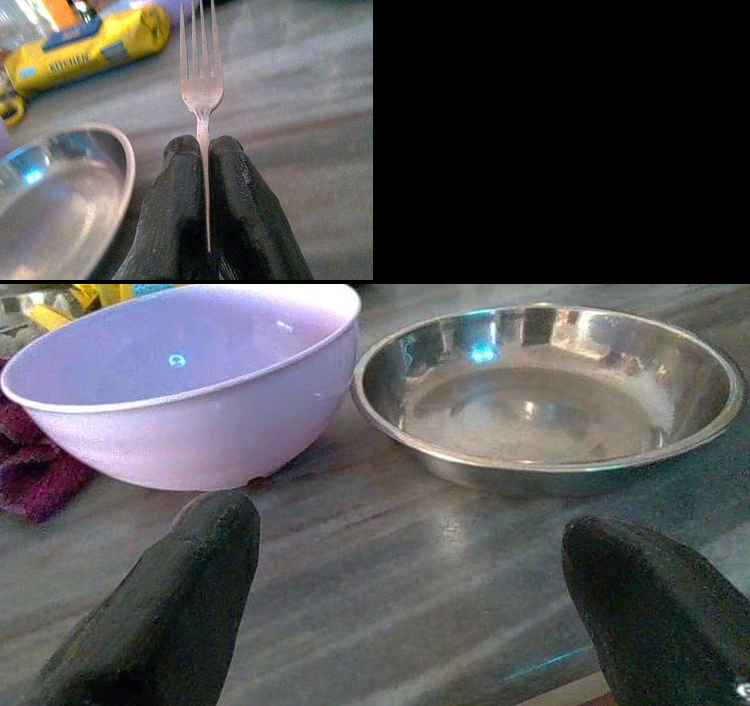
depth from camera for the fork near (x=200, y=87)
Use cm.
It's 12.5 cm away.
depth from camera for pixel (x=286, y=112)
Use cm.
It's 16.9 cm away.
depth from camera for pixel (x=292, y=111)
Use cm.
It's 16.8 cm away.
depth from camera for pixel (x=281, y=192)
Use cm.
It's 12.5 cm away.
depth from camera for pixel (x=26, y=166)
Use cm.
It's 19.7 cm away.
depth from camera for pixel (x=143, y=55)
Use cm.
It's 33.5 cm away.
